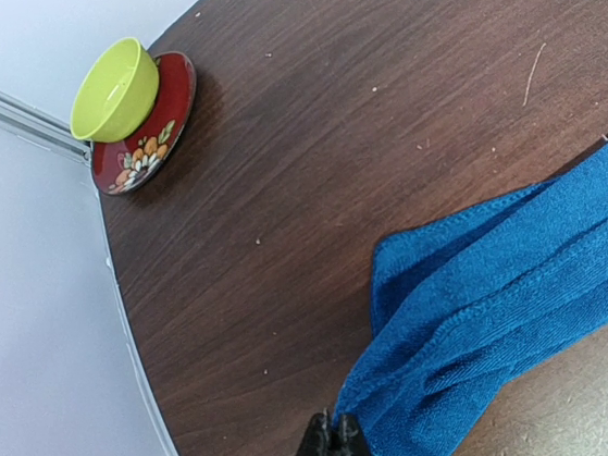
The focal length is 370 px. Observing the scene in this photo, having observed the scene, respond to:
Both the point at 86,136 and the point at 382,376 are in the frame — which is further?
the point at 86,136

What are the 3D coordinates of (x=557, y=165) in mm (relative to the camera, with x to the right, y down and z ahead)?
(141, -36, 169)

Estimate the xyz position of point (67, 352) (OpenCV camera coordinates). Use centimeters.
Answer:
(-21.8, 11.0, 27.5)

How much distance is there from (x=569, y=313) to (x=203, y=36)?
39.9cm

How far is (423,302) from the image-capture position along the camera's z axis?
174 mm

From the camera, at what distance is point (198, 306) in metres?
0.26

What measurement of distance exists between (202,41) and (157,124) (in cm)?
10.3

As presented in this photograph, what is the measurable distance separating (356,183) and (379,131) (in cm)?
3.8

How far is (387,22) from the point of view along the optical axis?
24.4 cm

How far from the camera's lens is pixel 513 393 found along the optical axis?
0.15m

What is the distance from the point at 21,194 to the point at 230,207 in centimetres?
27.5

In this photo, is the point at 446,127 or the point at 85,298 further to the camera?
the point at 85,298

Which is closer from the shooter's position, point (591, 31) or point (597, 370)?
point (597, 370)

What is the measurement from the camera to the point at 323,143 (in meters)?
0.24

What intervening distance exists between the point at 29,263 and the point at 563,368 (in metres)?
0.44

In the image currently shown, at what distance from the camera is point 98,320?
1.083 feet

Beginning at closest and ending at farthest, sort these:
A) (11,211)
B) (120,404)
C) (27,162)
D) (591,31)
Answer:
(591,31) < (120,404) < (11,211) < (27,162)

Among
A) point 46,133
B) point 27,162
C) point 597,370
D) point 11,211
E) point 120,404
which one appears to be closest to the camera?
point 597,370

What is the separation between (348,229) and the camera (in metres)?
0.22

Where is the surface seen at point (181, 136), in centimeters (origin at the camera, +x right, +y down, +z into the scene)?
(-11.2, -8.3, 31.5)

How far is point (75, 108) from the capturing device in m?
0.33

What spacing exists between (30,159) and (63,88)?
3.97 inches

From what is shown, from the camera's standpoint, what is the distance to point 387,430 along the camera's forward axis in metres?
0.17
